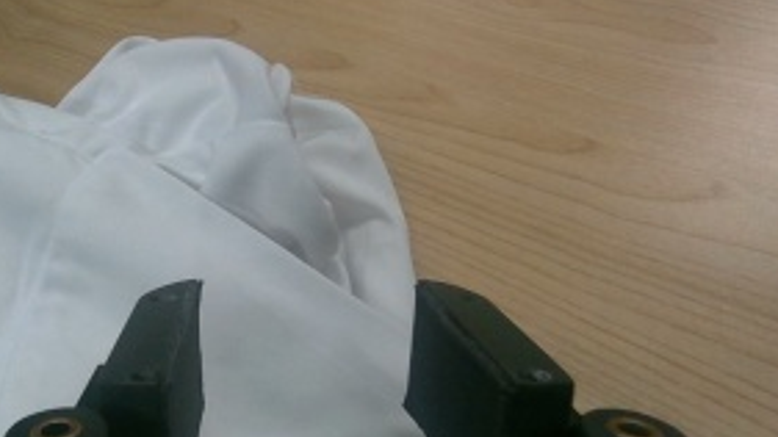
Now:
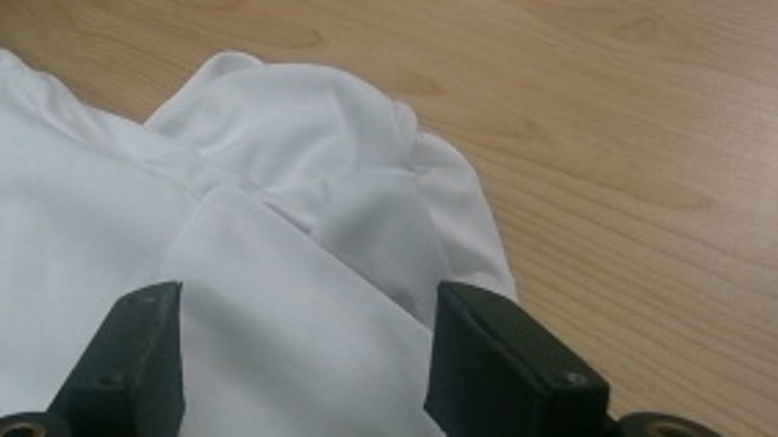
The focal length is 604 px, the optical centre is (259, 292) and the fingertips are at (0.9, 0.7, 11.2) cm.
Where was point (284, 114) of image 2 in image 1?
[174, 84]
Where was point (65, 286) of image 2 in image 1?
out of view
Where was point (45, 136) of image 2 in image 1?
out of view
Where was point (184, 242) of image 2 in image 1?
[72, 198]
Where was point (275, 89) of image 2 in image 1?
[167, 63]
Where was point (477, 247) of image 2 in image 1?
[364, 194]
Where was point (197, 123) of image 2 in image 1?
[100, 100]
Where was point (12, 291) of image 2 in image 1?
out of view
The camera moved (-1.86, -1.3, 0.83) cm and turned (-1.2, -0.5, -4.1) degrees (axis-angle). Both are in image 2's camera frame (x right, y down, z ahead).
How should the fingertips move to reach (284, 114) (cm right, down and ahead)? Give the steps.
Same point in image 1: (174, 84)
Lens distortion: small
With the camera's turn undone = (174, 84) rotated by (1.2, 0.5, 4.1) degrees = (194, 65)
Disparity in x = 194 - 284 = -90 px
Pixels from centre = 194 - 259 = -65 px
Depth = (focal length × move right - pixels from centre × move ahead) / disparity = (604 × (-1.86) - (-65) × 0.83) / (-90) = (-1123.44 - (-53.95)) / (-90) = -1069.49 / (-90) = 11.9 cm
Right of the camera = (x - centre x) × depth / focal length = (284 - 259) × 11.9 / 604 = 0.5 cm
Down from the camera = (y - centre y) × depth / focal length = (114 - 292) × 11.9 / 604 = -3.5 cm
Offset = (right, down, depth) - fingertips = (0.5, -3.5, 11.9) - (0.9, 0.7, 11.2) = (-0.4, -4.2, 0.7) cm
Between the fingers? no
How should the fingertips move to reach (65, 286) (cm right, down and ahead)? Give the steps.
Same point in image 1: out of view, so can't triangulate
Depth ≈ 9.8 cm
Right of the camera = (x - centre x) × depth / focal length = (65 - 259) × 9.8 / 604 = -3.1 cm
Down from the camera = (y - centre y) × depth / focal length = (286 - 292) × 9.8 / 604 = -0.1 cm
Offset = (right, down, depth) - fingertips = (-3.1, -0.1, 9.8) - (0.9, 0.7, 11.2) = (-4.0, -0.8, -1.4) cm
Between the fingers? maybe
